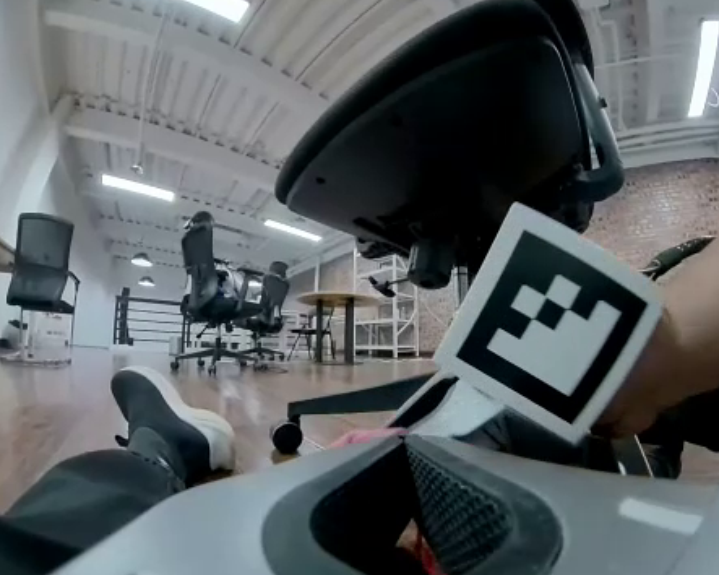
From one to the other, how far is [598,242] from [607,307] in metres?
3.69

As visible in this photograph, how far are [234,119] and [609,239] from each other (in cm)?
494.1

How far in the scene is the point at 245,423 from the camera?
586mm

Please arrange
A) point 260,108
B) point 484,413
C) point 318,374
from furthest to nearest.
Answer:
1. point 260,108
2. point 318,374
3. point 484,413

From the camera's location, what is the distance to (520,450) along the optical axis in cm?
7.3

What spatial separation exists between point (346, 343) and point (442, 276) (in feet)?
8.31

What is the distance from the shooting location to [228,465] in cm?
31.6

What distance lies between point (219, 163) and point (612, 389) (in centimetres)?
401.7

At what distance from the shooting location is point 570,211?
334 mm

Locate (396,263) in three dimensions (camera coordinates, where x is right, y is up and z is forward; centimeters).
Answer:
(60.9, 39.7, 401.8)

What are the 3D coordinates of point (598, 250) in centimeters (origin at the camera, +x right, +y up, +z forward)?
(7.4, 1.4, 5.6)

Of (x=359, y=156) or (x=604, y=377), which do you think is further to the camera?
(x=359, y=156)

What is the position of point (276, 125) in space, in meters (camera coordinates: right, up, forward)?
(-1.092, 2.068, 2.883)

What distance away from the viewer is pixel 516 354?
68 mm

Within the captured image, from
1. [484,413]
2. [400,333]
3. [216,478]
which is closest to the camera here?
[484,413]

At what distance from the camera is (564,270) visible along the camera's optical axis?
6.2 centimetres

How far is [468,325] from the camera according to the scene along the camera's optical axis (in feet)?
0.26

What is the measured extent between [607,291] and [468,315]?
0.157 feet

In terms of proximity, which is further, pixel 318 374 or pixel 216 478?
pixel 318 374

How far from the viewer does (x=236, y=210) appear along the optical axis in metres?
4.57

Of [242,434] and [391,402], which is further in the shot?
[242,434]

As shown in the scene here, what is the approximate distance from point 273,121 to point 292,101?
0.39 meters

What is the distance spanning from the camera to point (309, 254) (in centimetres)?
605.8
